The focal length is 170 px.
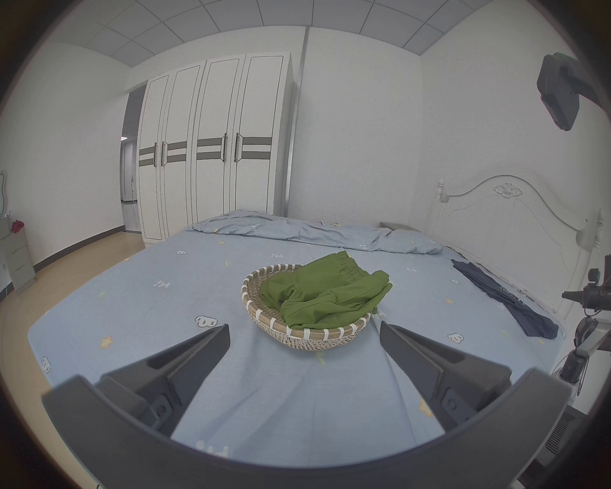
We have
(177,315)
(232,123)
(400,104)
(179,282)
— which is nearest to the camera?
(177,315)

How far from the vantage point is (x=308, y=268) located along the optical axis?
1.362 feet

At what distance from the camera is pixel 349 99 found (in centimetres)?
146.2

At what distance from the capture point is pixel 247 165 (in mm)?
1247

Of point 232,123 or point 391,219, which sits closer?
point 232,123

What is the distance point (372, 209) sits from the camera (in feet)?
6.139

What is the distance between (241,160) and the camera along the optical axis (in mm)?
1231

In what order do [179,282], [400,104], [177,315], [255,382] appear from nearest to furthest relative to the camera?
[255,382]
[177,315]
[179,282]
[400,104]

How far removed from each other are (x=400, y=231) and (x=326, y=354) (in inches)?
43.17

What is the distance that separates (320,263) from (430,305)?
0.388 m

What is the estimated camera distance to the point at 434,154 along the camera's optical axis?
1366mm

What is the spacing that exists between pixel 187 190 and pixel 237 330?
1535mm

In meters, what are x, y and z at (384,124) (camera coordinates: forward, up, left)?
(1.550, 1.409, -0.922)

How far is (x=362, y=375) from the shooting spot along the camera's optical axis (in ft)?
0.762

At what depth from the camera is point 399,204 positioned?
1.855 meters

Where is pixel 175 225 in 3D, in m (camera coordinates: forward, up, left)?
(1.408, 0.201, 1.328)

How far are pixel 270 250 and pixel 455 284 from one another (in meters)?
0.852

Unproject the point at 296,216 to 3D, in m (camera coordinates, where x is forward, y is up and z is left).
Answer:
(1.904, 0.333, 0.108)

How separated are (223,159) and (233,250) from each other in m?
0.994

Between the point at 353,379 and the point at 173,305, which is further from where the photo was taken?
the point at 173,305

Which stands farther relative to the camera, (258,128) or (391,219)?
(391,219)

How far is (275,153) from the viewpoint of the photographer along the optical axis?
1222mm

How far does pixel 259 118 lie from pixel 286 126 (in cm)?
41.9
